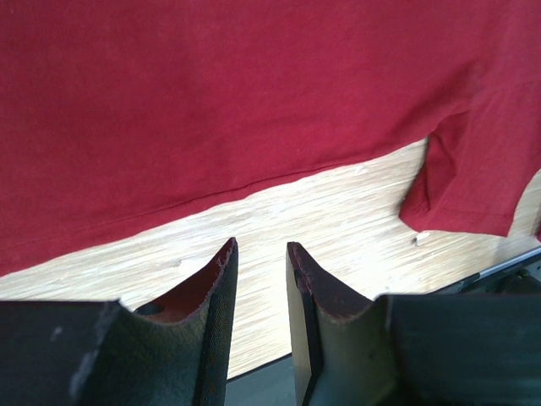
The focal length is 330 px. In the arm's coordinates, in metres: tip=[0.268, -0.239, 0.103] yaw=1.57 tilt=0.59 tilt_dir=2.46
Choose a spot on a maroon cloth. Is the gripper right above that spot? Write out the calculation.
Maroon cloth: at (149, 113)
Spot straight below the gripper: (213, 180)
Error right in the picture ≈ -0.035 m
Error up in the picture ≈ 0.047 m
Picture right, in the arm's axes = (cos(yaw), sin(yaw)) = (cos(1.57), sin(1.57)) = (0.001, 1.000)
Picture up, in the arm's axes = (-sin(yaw), cos(yaw)) = (-1.000, 0.001)
Move = error right × picture right + error up × picture up = -0.035 × (0.001, 1.000) + 0.047 × (-1.000, 0.001) = (-0.047, -0.035) m
Goal = tip + move = (0.268, -0.239) + (-0.047, -0.035) = (0.221, -0.274) m
Distance to move = √((-0.047)² + (-0.035)²) = 0.059 m
Lined up (within 0.02 m)? 0.059 ≥ 0.02, so no
